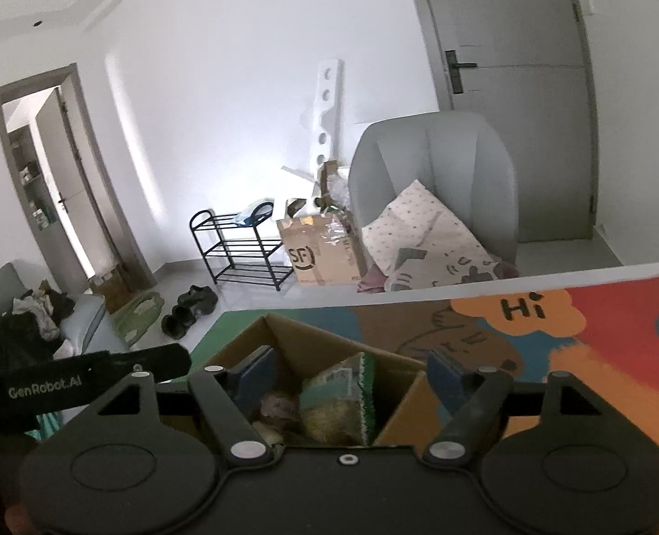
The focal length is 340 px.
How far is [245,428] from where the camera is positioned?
64 millimetres

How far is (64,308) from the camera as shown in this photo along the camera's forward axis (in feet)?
4.289

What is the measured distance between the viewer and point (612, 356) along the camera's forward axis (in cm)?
24.7

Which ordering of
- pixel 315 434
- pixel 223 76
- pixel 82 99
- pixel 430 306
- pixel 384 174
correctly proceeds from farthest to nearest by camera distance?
pixel 82 99
pixel 223 76
pixel 384 174
pixel 430 306
pixel 315 434

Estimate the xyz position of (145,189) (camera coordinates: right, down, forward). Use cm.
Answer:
(-147.1, -61.5, 236.5)

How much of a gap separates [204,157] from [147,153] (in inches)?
22.25

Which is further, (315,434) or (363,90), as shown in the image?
(363,90)

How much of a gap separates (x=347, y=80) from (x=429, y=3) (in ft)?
2.008

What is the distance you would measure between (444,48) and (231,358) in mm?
1729

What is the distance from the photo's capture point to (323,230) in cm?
174.0

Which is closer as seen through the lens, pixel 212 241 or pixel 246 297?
pixel 246 297

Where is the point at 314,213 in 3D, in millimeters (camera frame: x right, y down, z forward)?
(-77, -283, 1755)

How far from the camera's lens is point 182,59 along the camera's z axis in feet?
5.697

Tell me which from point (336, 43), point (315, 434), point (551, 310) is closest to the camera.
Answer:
point (315, 434)

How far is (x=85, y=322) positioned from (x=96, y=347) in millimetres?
126

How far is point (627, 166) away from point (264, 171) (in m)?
1.993

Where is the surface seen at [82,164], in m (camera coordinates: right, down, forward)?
(-1.998, -0.822, 2.101)

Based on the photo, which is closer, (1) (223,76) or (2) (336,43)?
(2) (336,43)

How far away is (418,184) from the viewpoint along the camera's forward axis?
91.1 cm

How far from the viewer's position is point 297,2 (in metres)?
1.419

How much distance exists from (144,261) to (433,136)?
2.480 metres

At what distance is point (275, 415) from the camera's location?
0.260m

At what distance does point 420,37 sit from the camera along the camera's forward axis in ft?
4.511
